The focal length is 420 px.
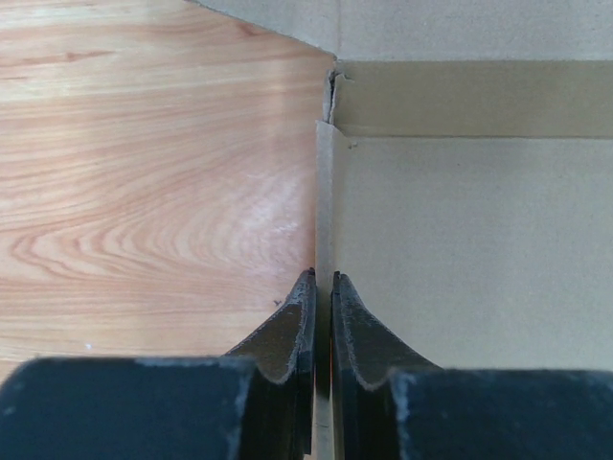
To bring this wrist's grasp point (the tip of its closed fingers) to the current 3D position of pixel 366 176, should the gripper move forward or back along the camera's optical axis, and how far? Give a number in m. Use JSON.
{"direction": "forward", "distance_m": 0.028}

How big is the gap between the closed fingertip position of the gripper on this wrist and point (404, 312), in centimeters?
5.5

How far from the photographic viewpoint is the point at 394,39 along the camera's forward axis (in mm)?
130

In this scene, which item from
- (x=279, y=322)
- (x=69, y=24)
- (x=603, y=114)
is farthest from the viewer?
(x=69, y=24)

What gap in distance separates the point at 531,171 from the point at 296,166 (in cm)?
10.1

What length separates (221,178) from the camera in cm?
18.4

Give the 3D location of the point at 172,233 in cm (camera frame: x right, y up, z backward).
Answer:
(-6.0, -0.2, -19.0)

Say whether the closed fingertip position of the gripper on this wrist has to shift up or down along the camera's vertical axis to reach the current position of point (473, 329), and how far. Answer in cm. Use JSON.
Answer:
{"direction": "down", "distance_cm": 2.6}

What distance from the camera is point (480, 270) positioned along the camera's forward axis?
0.179 metres

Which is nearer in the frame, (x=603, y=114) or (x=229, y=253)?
(x=603, y=114)

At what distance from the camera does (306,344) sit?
0.280 feet

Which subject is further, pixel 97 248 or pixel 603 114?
pixel 97 248

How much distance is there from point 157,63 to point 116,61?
0.71 inches

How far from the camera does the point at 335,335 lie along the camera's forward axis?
9.1 centimetres

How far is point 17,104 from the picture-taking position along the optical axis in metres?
0.187

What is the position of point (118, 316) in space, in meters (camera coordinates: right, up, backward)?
(-0.088, -0.041, -0.198)

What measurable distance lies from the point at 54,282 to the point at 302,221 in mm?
120

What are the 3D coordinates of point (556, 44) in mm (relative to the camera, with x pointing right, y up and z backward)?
(73, 54, -115)

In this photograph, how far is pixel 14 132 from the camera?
0.621 feet

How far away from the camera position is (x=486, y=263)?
0.179m

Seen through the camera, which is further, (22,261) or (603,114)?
(22,261)

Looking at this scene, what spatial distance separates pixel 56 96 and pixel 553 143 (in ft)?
0.706

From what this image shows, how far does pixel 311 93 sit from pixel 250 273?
83 millimetres

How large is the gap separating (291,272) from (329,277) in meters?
0.062

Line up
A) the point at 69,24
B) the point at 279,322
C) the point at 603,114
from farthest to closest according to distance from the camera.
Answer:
the point at 69,24 → the point at 603,114 → the point at 279,322

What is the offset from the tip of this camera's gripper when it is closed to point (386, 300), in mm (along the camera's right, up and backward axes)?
(29, -13, -35)

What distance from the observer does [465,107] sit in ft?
0.494
